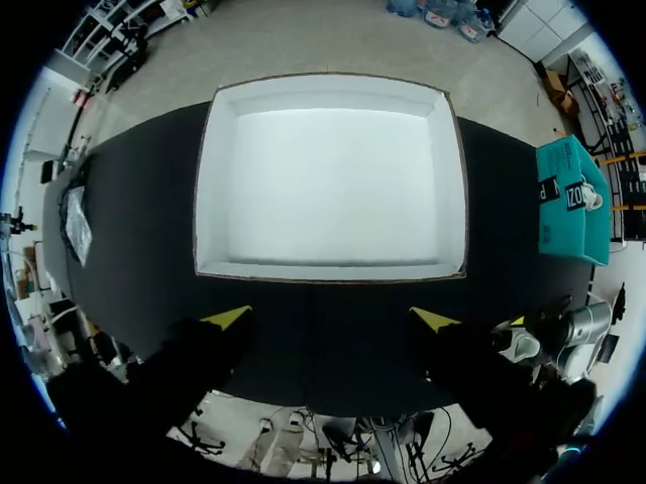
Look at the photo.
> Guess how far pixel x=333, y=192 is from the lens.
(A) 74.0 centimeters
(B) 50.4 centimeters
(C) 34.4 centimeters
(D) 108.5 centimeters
(C) 34.4 centimeters
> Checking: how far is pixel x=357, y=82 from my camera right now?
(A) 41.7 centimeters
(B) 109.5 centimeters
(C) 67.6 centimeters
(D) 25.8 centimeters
(D) 25.8 centimeters
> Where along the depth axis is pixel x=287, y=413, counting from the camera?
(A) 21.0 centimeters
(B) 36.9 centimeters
(B) 36.9 centimeters
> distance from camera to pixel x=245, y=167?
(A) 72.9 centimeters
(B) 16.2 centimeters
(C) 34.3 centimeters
(C) 34.3 centimeters
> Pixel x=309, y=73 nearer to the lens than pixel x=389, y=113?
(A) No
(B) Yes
(B) Yes
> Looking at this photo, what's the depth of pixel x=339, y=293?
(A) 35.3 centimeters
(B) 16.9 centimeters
(A) 35.3 centimeters
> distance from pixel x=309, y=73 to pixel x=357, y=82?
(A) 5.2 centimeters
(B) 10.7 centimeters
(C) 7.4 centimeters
(C) 7.4 centimeters
